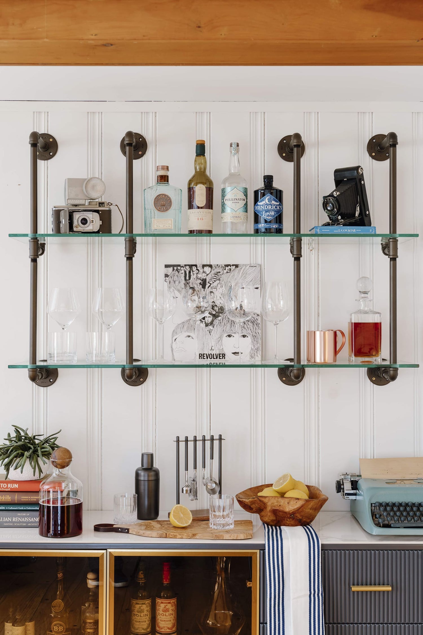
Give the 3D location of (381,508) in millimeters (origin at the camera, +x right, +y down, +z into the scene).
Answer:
(543, 611, 1669)

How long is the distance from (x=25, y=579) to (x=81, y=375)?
0.69m

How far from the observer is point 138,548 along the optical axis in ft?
5.22

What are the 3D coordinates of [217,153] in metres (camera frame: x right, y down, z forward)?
(0.02, -0.62, 1.97)

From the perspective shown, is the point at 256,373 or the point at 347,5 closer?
the point at 347,5

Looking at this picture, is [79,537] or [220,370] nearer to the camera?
[79,537]

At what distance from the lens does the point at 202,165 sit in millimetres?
1889

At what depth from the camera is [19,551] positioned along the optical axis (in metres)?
1.60

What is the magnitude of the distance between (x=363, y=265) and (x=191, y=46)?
97cm

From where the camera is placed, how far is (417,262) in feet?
6.48

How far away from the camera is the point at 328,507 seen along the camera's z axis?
6.38ft

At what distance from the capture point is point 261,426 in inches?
77.2

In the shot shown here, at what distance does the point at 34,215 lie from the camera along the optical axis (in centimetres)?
181

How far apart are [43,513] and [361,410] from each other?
117cm

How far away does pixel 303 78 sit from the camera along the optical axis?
1754 millimetres

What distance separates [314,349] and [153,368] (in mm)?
578

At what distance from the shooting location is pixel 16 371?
1967 millimetres

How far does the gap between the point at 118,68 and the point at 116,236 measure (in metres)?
0.54

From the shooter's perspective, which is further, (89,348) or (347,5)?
(89,348)

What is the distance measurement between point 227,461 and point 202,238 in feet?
2.72

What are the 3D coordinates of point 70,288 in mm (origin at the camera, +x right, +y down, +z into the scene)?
(-492, -100, 1823)
